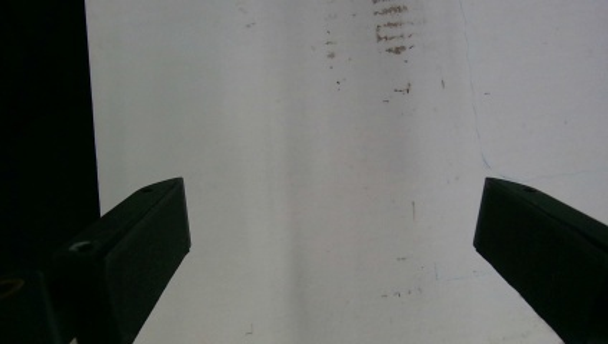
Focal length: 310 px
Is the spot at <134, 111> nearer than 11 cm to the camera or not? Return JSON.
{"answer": false}

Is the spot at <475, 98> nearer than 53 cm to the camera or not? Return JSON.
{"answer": true}

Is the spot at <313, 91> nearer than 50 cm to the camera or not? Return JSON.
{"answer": true}

